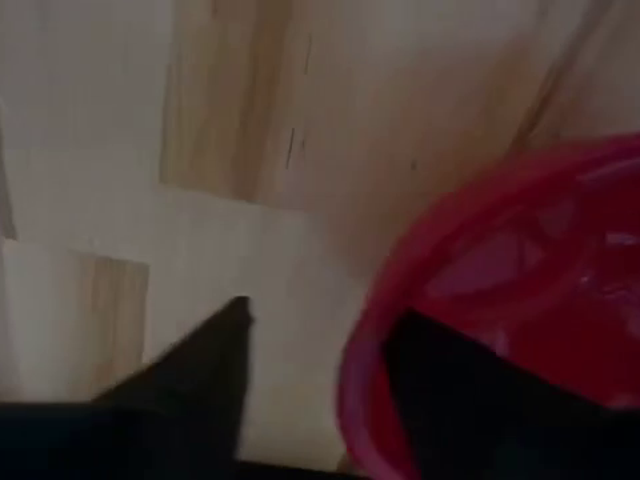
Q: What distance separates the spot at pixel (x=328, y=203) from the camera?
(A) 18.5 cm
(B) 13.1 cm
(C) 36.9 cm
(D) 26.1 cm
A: B
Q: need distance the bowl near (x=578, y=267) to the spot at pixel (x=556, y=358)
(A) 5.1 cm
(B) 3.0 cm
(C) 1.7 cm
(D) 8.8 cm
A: B
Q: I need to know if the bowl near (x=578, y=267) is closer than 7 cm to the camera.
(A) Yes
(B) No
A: B
